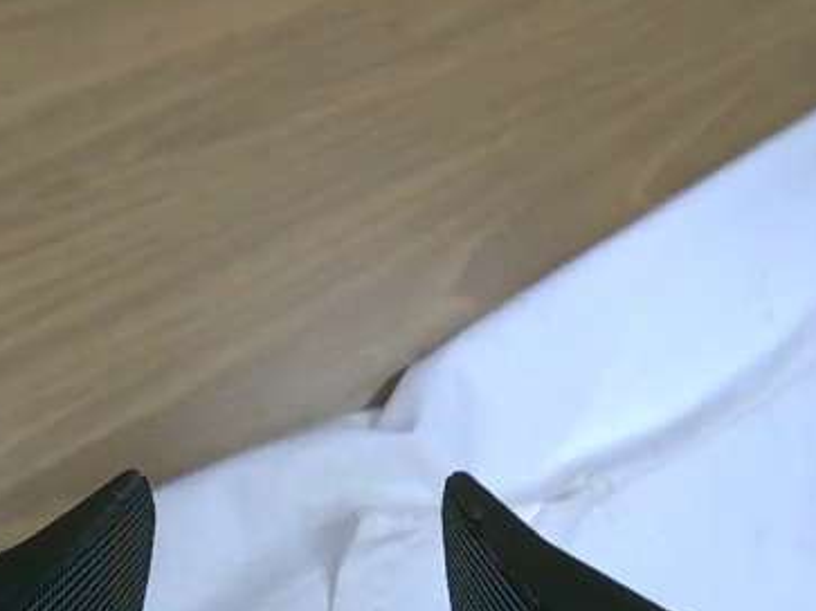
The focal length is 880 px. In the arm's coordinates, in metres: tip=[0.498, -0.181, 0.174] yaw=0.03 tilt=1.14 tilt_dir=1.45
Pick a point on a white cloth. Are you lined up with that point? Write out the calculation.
White cloth: at (765, 407)
Where the gripper would land, going straight down: (171, 539)
Offset right in the picture ≈ 0.254 m
Offset up in the picture ≈ 0.059 m
Picture right, in the arm's axes = (cos(yaw), sin(yaw)) = (cos(0.03), sin(0.03)) = (1.000, 0.030)
Picture up, in the arm's axes = (-sin(yaw), cos(yaw)) = (-0.030, 1.000)
Move = offset right × picture right + offset up × picture up = 0.254 × (1.000, 0.030) + 0.059 × (-0.030, 1.000) = (0.252, 0.067) m
New position = tip + move = (0.498, -0.181) + (0.252, 0.067) = (0.750, -0.114) m
Distance to move = √(0.252² + 0.067²) = 0.261 m
Lined up (within 0.02 m)? 0.261 ≥ 0.02, so no
